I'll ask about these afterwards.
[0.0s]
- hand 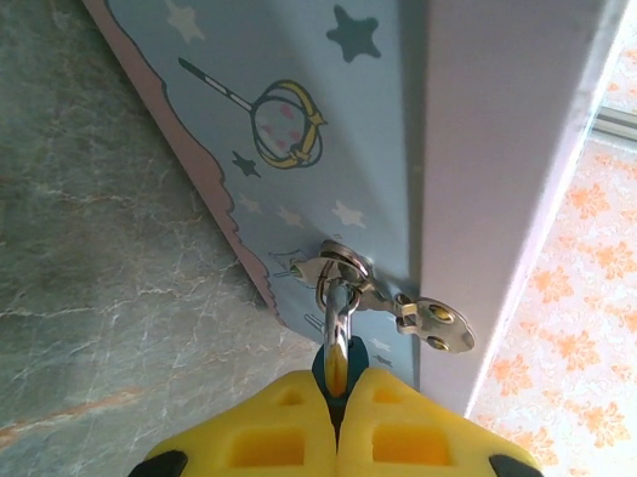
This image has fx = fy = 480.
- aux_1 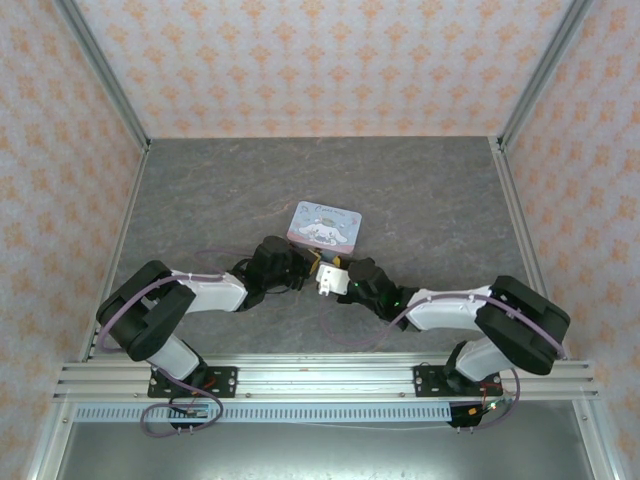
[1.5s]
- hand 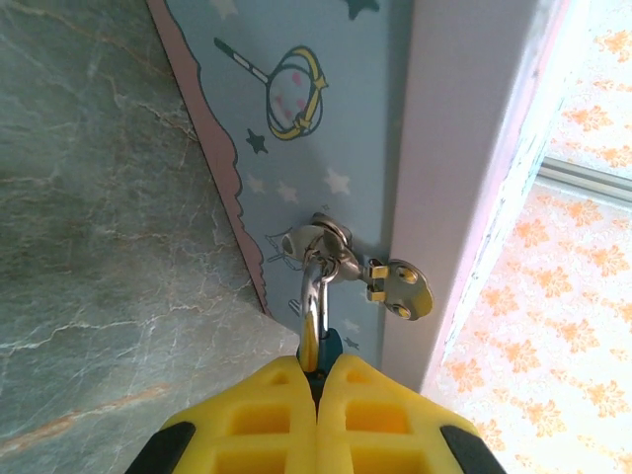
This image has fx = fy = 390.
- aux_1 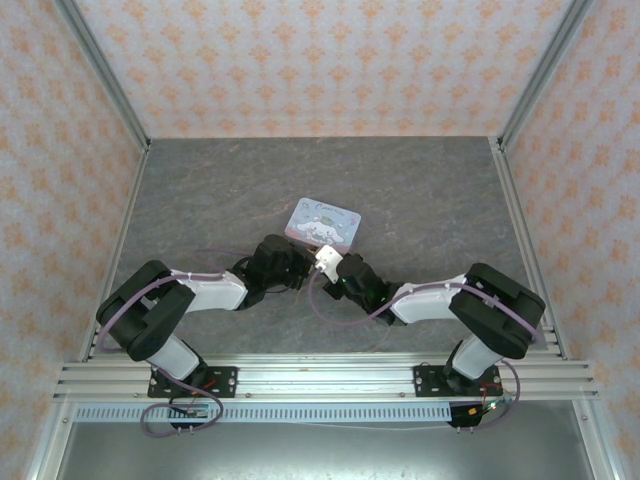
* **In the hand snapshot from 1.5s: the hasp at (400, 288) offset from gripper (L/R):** right by 1.9 cm
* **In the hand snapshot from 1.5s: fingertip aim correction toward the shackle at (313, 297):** left by 0.1 cm and up by 2.3 cm
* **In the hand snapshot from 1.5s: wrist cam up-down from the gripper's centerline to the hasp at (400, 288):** up by 2.3 cm
